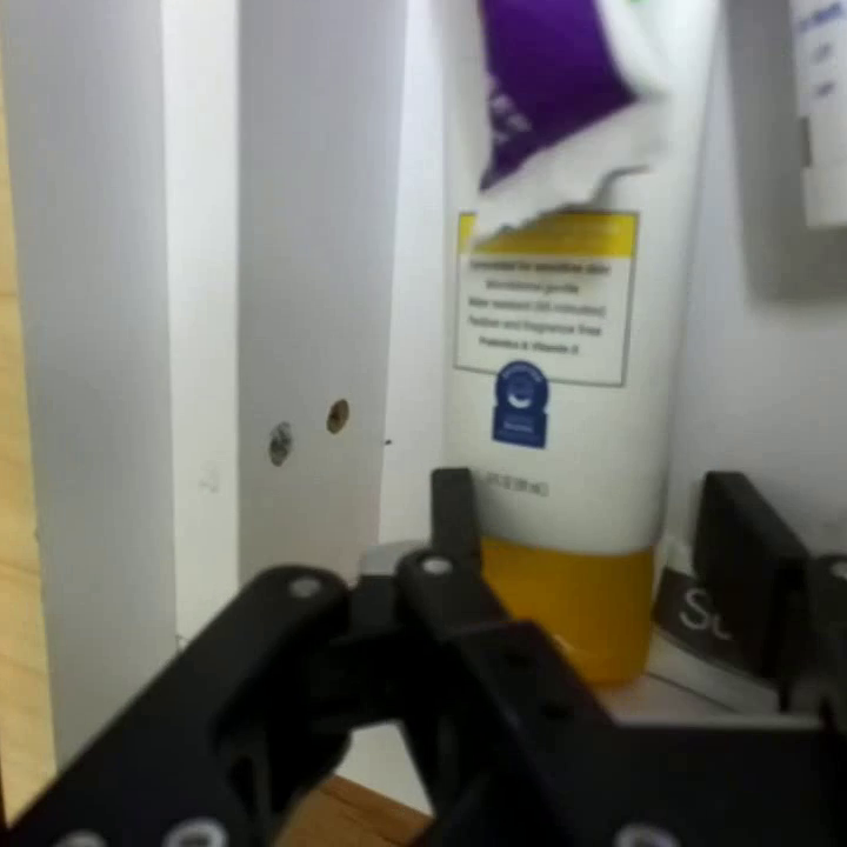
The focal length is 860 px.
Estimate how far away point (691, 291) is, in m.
0.16
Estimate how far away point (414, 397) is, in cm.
20.0
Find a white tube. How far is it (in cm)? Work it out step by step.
Location: (569, 289)
Edges: (448, 317), (680, 343)
Size in pixels = sqrt((680 - 448)^2 + (343 - 317)^2) = 233 px
True size: about 4.3 cm
Distance = focal length * true size / size in pixels = 860 * 4.3 / 233 = 15.9 cm
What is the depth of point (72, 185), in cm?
15.1
